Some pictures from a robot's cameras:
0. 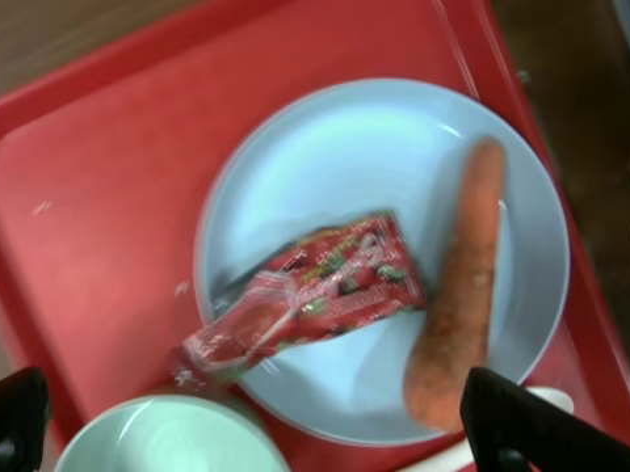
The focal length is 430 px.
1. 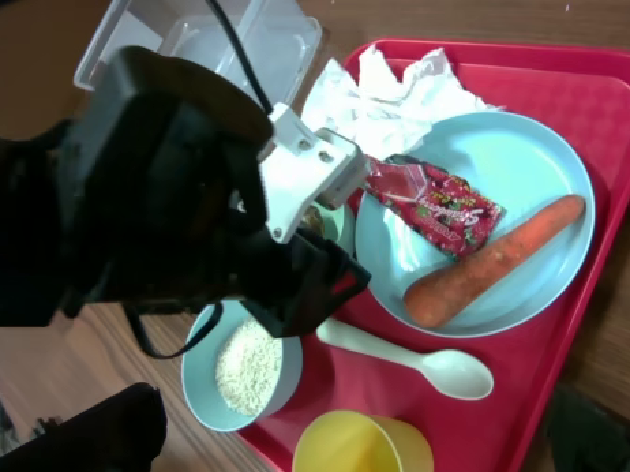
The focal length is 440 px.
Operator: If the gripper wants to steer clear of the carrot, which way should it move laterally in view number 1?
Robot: left
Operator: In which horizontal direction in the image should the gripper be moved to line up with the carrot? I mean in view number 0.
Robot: right
